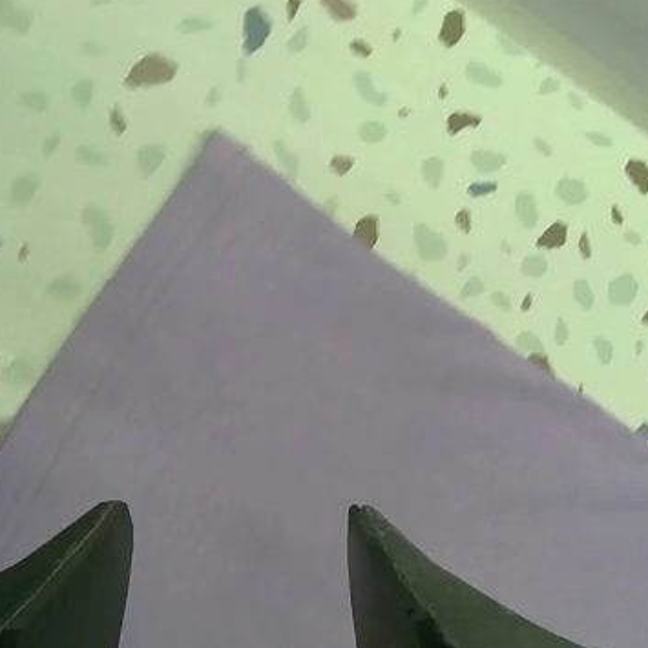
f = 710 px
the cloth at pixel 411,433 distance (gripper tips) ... 8 inches
